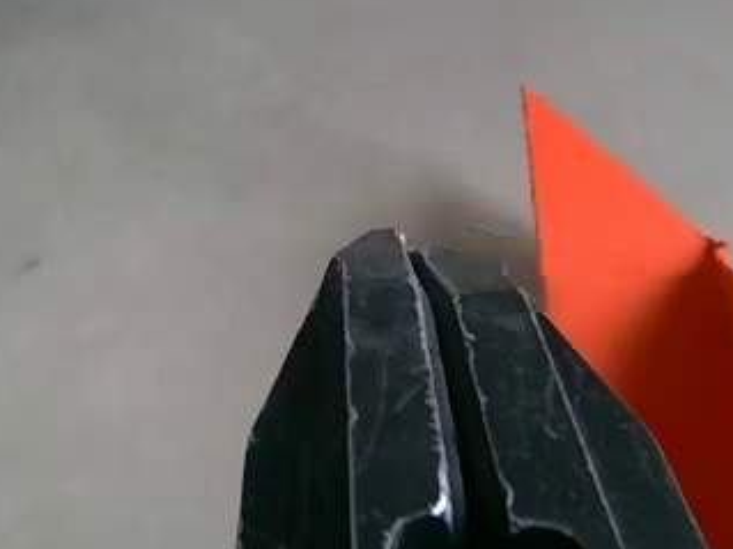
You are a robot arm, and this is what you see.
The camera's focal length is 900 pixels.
Is it more than 0.4 meters from the camera to the spot at (161, 60)? Return a boolean. -> False
How far off is the spot at (633, 437) from whoever took this picture? Reply in plain English. -> In this image, the depth of the spot at (633, 437) is roughly 0.068 meters.
Compute the depth of the spot at (127, 375) in camera coordinates. Reply in plain English. -> Looking through the camera, the spot at (127, 375) is about 0.170 meters away.
Depth-wise, which is further back, the spot at (485, 318) or the spot at (322, 67)? Reply in plain English. -> Of the two, the spot at (485, 318) and the spot at (322, 67), the farther is the spot at (322, 67).
camera distance: the spot at (26, 143) less than the spot at (566, 295)? Return a boolean. -> False
